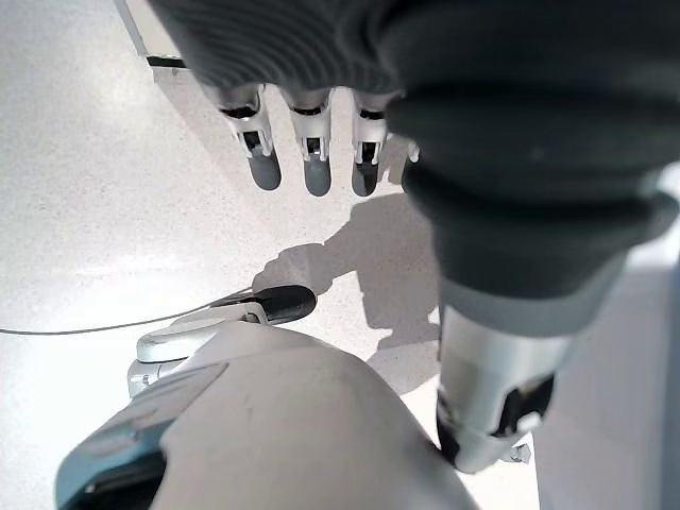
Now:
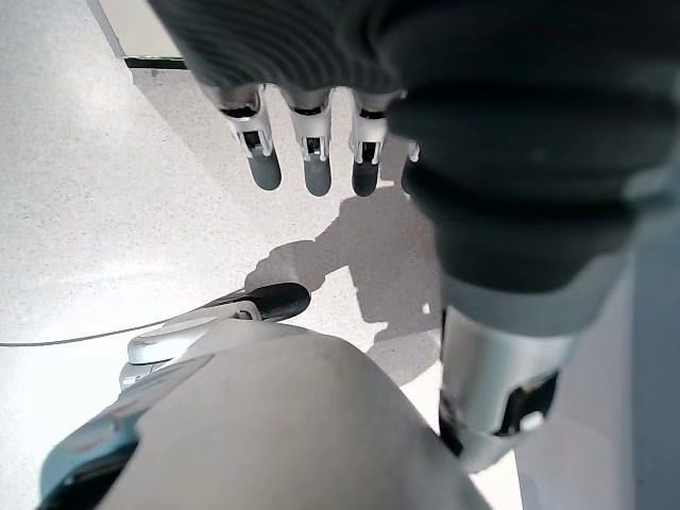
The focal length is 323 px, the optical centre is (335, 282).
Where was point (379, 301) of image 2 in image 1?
[385, 307]
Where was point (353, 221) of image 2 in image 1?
[362, 226]
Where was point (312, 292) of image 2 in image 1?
[319, 296]
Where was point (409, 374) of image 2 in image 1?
[411, 383]
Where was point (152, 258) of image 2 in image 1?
[163, 254]
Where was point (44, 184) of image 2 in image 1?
[61, 176]
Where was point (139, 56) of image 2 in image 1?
[161, 55]
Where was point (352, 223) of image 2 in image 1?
[361, 228]
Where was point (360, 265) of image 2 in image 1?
[368, 270]
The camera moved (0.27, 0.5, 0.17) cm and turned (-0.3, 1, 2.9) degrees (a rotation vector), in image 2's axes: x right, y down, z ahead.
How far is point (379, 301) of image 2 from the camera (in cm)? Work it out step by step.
Same point in image 1: (385, 307)
Lens distortion: small
With the camera's turn undone = (385, 307) rotated by (0.3, -1, -2.9) degrees = (380, 303)
Parallax in y = 303 - 301 = 2 px, too small to triangulate
Estimated depth: about 67.9 cm
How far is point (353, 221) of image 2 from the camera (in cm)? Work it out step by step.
Same point in image 1: (362, 226)
Lens distortion: small
With the camera's turn undone = (362, 226) rotated by (0.3, -1, -2.9) degrees = (353, 223)
Parallax in y = 223 - 221 = 2 px, too small to triangulate
Estimated depth: about 66.8 cm
